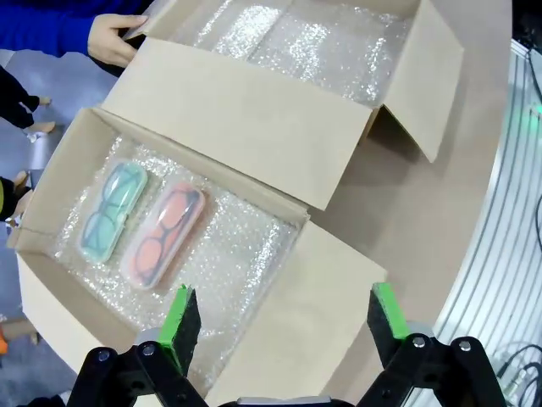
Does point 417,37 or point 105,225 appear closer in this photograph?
point 417,37

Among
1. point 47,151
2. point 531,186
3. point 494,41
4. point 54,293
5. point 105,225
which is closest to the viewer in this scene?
point 54,293

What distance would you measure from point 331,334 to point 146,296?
0.27 metres

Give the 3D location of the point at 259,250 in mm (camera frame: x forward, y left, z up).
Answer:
(400, 15, -55)

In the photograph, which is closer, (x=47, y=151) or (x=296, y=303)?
(x=296, y=303)

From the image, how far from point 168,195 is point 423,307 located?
38.4cm

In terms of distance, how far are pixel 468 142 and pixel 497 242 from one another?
0.785 feet

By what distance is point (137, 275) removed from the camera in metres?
0.40

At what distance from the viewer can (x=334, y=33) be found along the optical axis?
1.472 feet

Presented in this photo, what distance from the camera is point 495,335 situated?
452mm

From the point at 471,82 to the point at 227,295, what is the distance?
526mm

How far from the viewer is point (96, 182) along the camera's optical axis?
0.45m

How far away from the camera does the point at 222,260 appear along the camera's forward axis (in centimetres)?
40.5

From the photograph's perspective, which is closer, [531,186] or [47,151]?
[531,186]

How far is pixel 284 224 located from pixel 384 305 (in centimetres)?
28.0

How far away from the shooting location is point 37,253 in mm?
397

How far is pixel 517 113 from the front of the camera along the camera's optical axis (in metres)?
0.54

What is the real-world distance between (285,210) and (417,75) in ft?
0.79

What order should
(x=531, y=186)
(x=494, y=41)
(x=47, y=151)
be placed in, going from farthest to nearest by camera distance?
(x=47, y=151) > (x=531, y=186) > (x=494, y=41)

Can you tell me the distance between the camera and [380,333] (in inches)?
4.62

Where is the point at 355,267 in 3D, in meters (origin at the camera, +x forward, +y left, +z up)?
(0.298, -0.085, -0.060)

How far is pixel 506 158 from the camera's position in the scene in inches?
20.56

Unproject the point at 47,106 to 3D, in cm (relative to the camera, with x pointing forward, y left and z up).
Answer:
(169.9, 159.2, 72.6)
